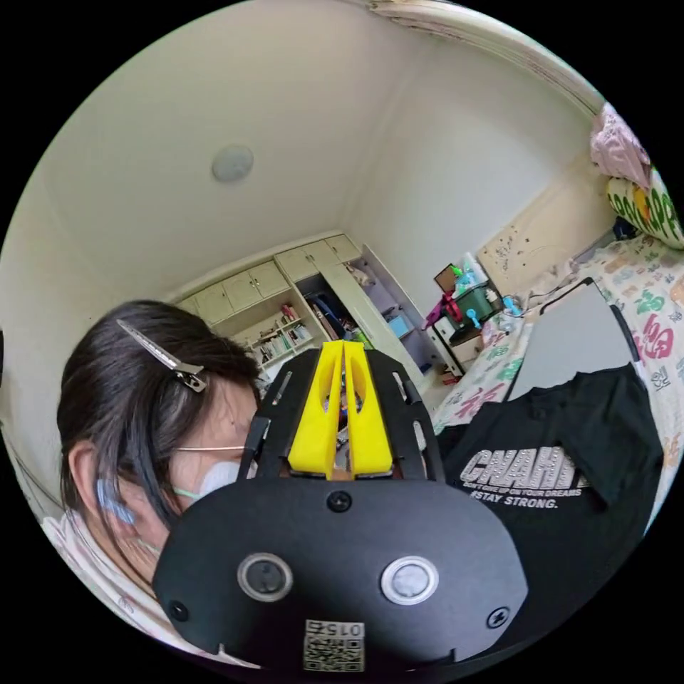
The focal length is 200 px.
- How far apart are the spot at pixel (x=323, y=229) and the spot at pixel (x=211, y=248) in real space, point to point? Round it. Tell me briefly.
- roughly 2.3 meters
- Which is closest to the camera between the spot at pixel (x=381, y=259) and the spot at pixel (x=288, y=180)? Tell me briefly.
- The spot at pixel (x=288, y=180) is closest.
- distance from camera to the spot at pixel (x=360, y=231)? Round it. Tell me briefly.
- Close to 3.9 meters.
- From where this photo was taken, how far away is the spot at pixel (x=211, y=248)? Round it. Tell me briefly.
- About 2.8 meters from the camera.
